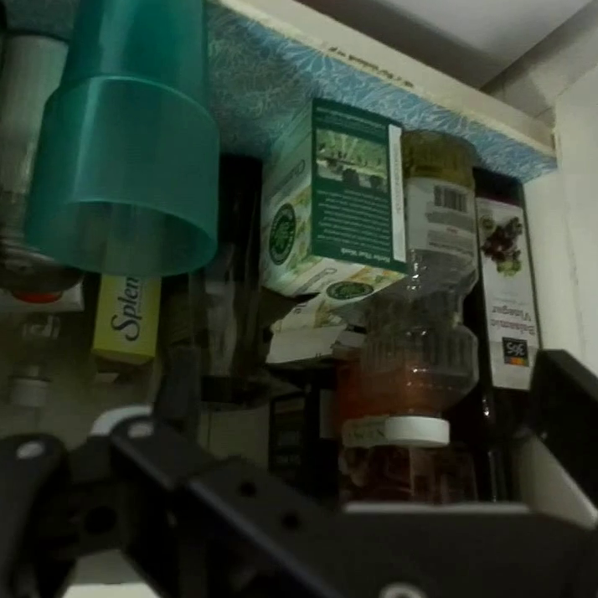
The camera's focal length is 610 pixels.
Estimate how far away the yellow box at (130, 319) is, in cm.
45.8
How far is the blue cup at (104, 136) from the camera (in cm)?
27.3
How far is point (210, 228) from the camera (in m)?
0.269
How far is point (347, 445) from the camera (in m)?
0.478
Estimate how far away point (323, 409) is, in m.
0.549
